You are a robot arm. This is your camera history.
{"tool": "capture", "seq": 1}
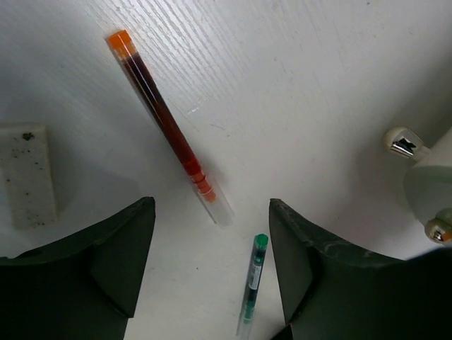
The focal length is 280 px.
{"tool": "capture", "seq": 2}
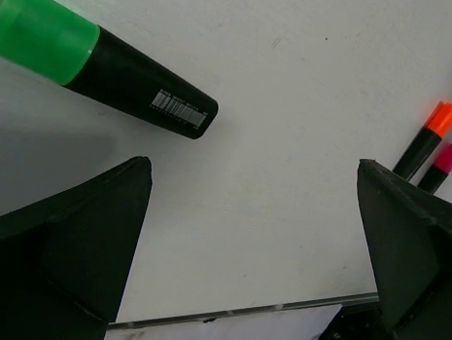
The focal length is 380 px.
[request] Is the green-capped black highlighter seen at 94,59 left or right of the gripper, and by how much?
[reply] left: 60 mm
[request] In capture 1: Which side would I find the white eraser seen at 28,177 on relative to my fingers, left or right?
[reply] left
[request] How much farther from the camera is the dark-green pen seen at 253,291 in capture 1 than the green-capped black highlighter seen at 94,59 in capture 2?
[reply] 122 mm
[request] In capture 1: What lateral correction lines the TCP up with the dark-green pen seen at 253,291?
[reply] right: 37 mm
